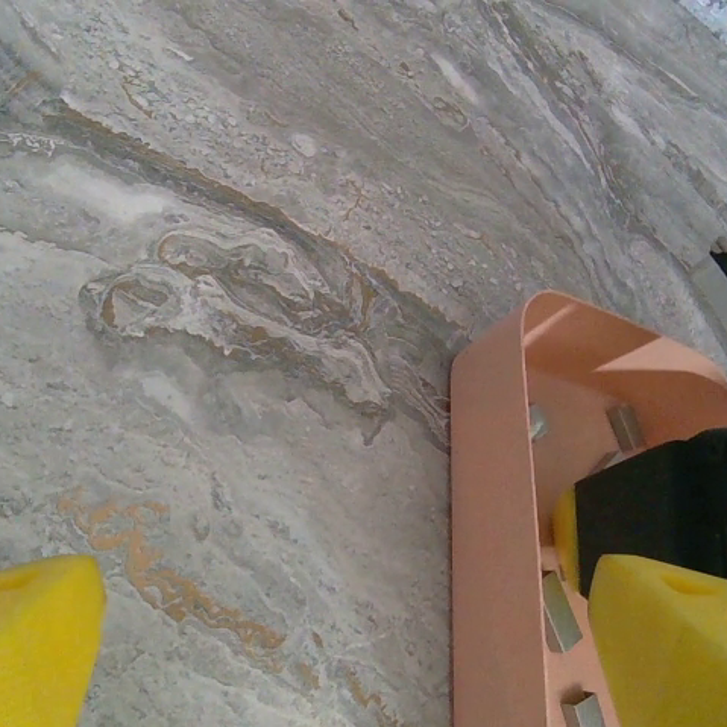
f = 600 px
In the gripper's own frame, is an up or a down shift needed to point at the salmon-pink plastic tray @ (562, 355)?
down
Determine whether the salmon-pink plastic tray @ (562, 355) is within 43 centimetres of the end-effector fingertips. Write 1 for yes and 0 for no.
1
